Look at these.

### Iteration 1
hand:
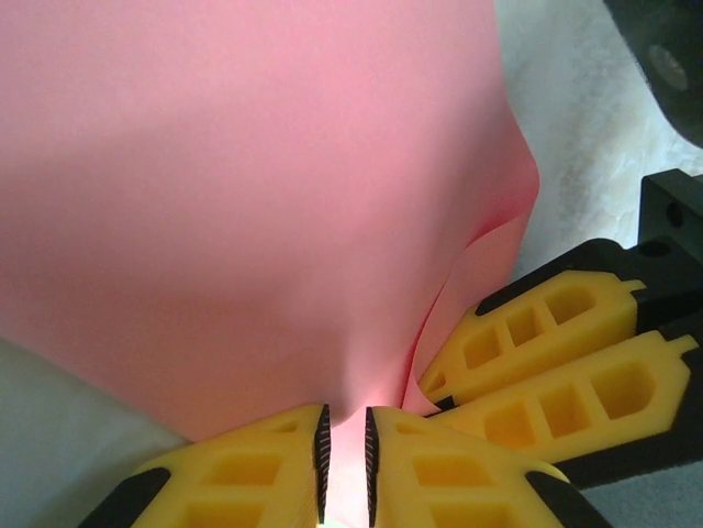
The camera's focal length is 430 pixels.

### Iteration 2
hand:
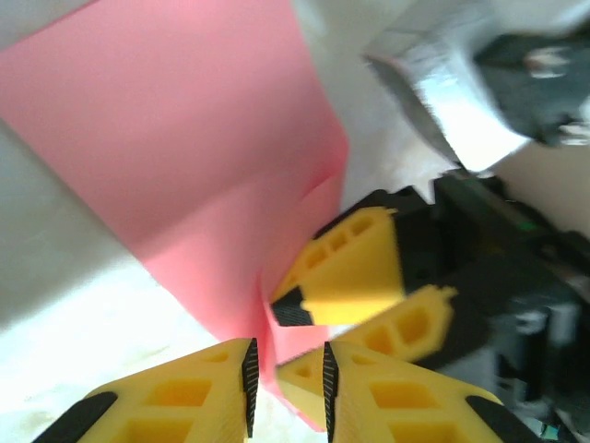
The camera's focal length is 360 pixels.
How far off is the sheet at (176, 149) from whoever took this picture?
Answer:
4.6 inches
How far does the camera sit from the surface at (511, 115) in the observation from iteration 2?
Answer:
3.2 inches
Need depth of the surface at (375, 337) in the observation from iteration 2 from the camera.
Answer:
4.2 inches
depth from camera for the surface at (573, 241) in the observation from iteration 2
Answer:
3.9 inches
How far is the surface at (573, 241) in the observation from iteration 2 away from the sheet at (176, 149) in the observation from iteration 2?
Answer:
4.7 inches
